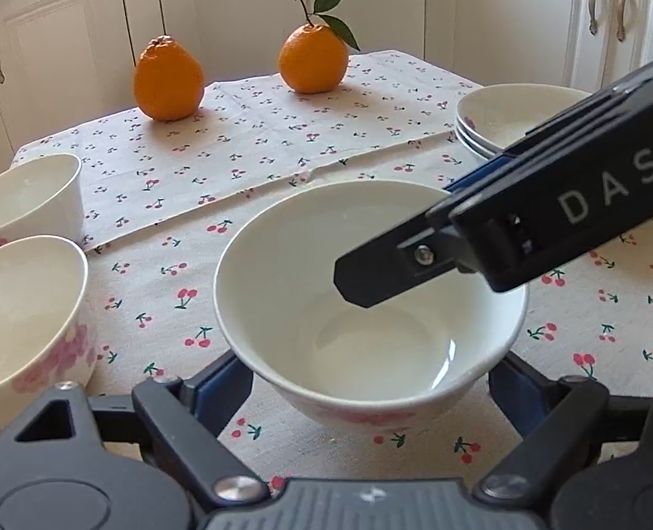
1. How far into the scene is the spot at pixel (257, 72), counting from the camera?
Approximately 113 centimeters
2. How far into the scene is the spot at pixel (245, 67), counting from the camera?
Approximately 111 centimeters
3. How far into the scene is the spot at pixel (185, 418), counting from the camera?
Approximately 9 centimeters
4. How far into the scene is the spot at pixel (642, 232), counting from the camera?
Approximately 27 centimeters
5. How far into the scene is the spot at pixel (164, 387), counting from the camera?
Approximately 10 centimeters
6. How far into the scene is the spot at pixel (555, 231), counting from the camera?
Approximately 8 centimeters
